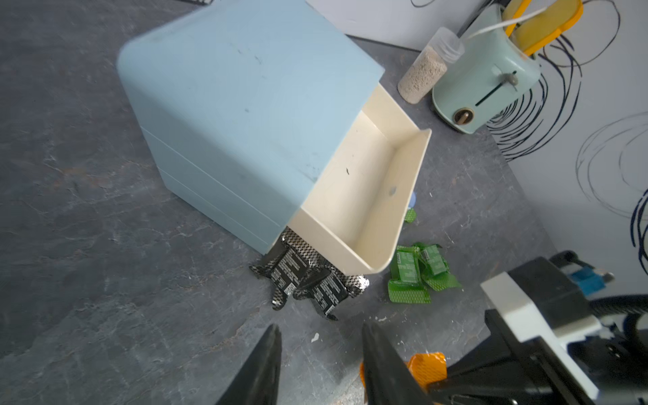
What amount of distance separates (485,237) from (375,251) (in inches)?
15.59

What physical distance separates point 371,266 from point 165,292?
8.09 inches

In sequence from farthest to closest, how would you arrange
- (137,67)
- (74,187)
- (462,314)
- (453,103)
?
(453,103)
(462,314)
(74,187)
(137,67)

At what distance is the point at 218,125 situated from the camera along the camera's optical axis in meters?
0.134

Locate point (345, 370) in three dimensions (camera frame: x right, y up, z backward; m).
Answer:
(0.027, -0.182, -0.265)

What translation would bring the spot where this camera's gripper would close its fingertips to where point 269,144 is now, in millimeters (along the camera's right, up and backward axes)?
(-33, 85, -44)

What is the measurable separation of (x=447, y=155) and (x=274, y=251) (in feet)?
1.438

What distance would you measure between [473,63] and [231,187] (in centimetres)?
51.5

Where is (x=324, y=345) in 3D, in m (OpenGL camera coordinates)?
(0.003, -0.155, -0.267)

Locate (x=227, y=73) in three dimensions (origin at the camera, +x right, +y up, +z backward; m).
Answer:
(-0.061, 0.079, -0.146)

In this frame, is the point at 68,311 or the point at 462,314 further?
the point at 462,314

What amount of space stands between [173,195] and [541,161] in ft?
2.671

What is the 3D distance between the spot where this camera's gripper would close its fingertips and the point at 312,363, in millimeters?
198

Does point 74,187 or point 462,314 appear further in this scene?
point 462,314

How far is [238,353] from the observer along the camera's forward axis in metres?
0.232

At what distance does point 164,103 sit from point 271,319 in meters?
0.218

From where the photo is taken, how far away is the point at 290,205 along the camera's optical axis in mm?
148

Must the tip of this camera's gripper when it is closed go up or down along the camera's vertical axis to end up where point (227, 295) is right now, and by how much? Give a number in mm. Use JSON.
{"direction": "down", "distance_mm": 42}

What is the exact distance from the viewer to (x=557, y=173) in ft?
1.845

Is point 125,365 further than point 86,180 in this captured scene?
No

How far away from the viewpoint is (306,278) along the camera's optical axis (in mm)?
273

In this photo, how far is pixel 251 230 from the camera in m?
0.221

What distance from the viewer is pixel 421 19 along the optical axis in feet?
2.015

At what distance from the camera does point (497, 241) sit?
0.463 m

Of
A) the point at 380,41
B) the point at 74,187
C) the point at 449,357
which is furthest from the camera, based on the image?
the point at 380,41

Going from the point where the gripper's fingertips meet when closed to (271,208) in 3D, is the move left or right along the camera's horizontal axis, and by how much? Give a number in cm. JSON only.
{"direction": "left", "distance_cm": 3.7}

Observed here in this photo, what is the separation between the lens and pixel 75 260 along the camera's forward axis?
0.210m
